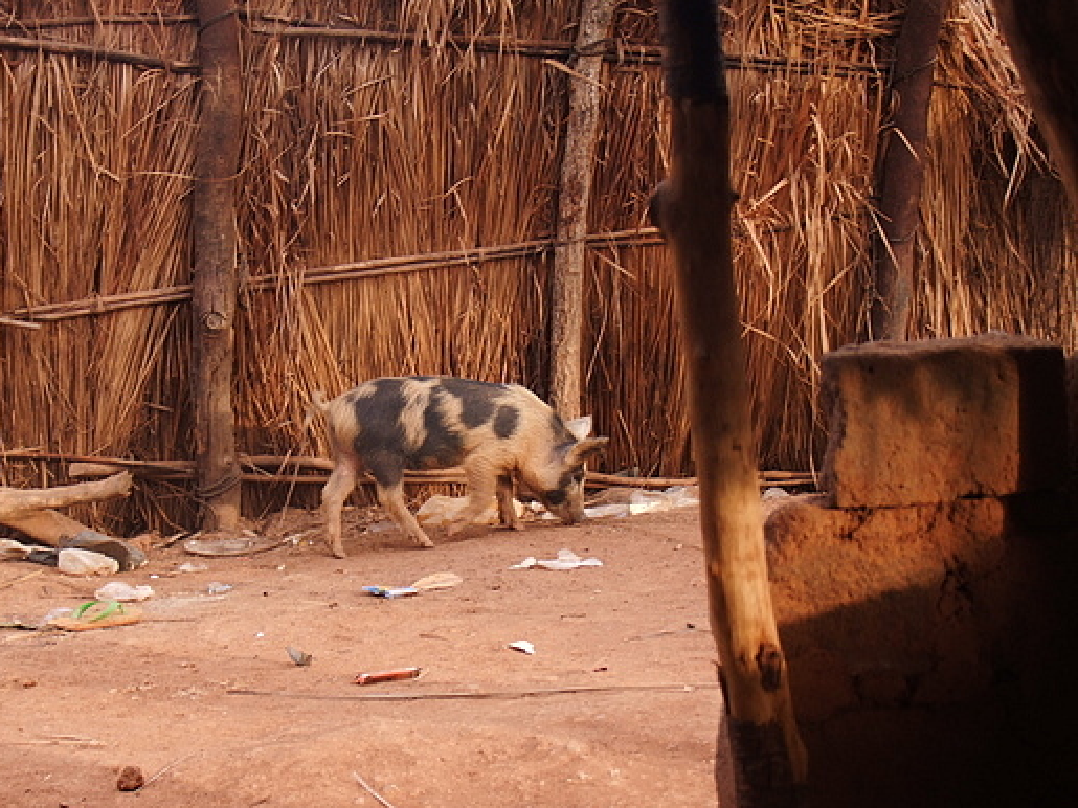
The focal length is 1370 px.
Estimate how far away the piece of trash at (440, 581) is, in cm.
653.1
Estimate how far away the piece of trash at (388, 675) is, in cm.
491.0
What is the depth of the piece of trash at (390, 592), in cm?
636.5
